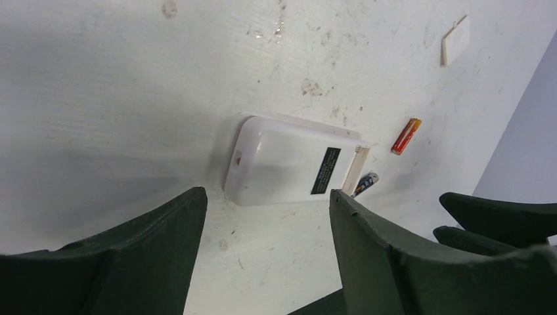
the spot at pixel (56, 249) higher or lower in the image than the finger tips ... lower
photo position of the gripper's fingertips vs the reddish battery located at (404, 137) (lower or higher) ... lower
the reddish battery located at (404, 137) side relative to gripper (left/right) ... right
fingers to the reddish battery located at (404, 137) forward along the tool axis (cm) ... 12.7
